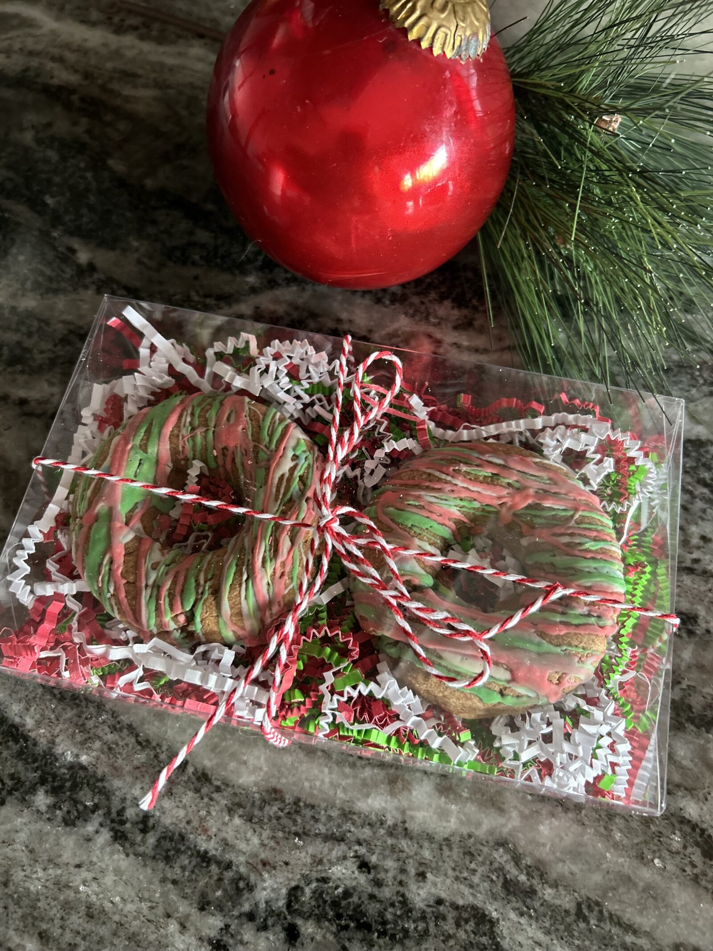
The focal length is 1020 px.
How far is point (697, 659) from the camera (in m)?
0.349
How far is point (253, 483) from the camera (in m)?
0.302
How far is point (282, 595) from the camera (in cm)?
28.6
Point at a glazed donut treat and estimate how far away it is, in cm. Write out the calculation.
Pixel: (495, 530)
Endpoints: (461, 444), (533, 705)
Size in pixels = √((533 - 461)² + (705 - 444)²) = 271 px
True size ≈ 7.8 cm
Distance = focal length · true size / size in pixels = 1020 · 7.8 / 271 = 29.4 cm
